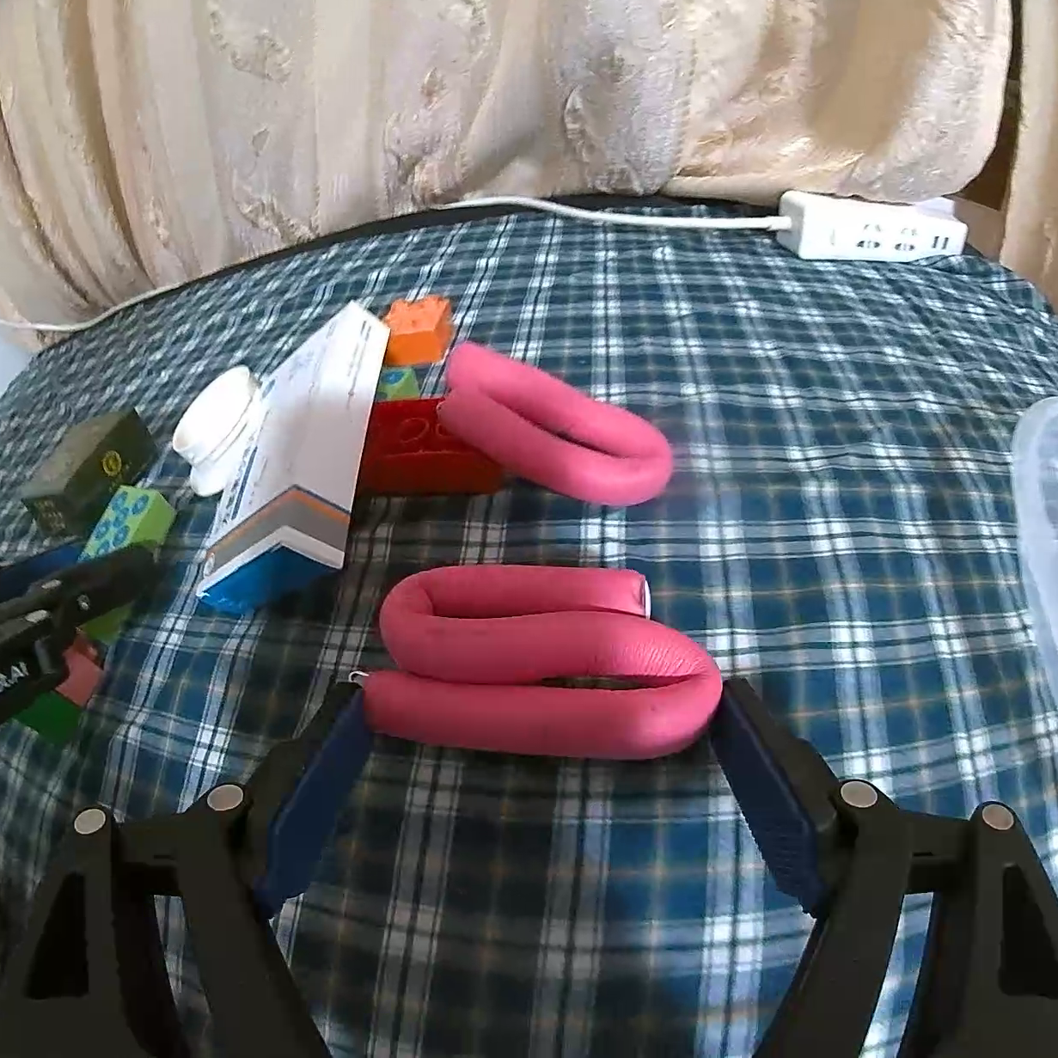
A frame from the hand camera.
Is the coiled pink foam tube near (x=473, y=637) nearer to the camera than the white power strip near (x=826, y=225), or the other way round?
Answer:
coiled pink foam tube
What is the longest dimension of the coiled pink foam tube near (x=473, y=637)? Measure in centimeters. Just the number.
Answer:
7.2
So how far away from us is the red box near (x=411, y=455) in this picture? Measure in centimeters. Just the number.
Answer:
17.0
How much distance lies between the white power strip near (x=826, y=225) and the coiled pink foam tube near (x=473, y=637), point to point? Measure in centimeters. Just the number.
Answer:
35.4
